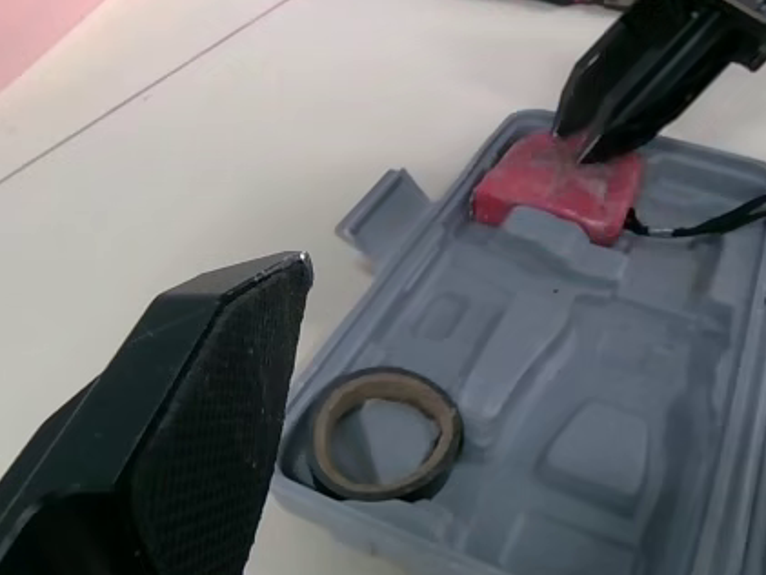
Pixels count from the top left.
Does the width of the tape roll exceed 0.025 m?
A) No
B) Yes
B
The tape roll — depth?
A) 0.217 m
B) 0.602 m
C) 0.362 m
A
